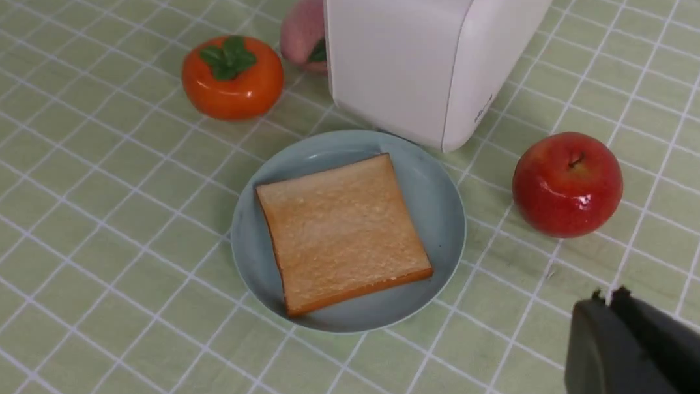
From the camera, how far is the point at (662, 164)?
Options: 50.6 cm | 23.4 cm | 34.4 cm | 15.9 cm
50.6 cm
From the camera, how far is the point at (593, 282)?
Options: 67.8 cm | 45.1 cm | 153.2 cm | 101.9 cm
45.1 cm
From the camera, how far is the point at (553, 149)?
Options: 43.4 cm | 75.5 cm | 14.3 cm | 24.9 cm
43.4 cm
